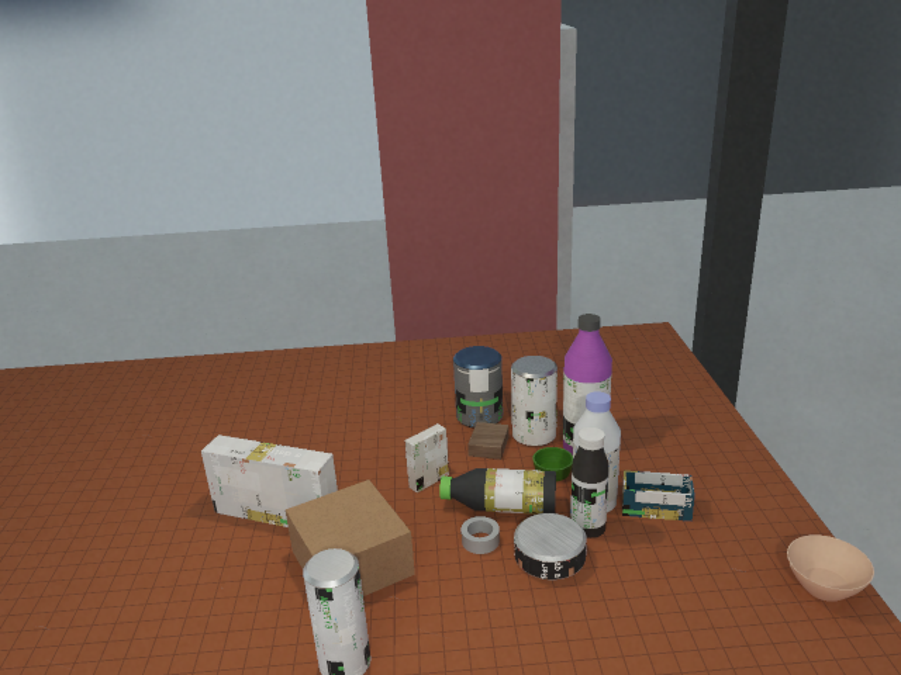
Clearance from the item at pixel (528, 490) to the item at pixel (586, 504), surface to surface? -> about 0.020 metres
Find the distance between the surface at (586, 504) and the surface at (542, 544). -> about 0.079 metres
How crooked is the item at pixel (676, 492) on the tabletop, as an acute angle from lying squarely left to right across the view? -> about 11°
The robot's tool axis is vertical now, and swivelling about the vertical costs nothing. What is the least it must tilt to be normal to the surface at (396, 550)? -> about 90°
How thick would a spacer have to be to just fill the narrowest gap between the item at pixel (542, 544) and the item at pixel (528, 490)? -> about 0.018 metres
